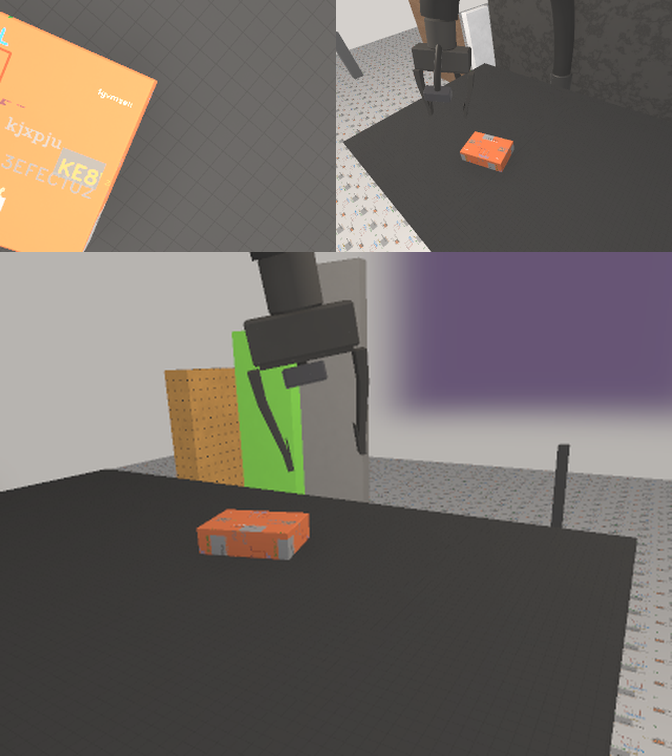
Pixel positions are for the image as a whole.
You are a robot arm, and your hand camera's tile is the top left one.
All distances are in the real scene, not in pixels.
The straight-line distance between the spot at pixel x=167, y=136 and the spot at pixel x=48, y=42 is 6.9 cm.
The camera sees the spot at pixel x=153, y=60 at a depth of 20.4 cm.
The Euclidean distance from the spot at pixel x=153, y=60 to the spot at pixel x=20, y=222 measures 9.1 cm.
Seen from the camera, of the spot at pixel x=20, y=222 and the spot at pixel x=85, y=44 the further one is the spot at pixel x=85, y=44.
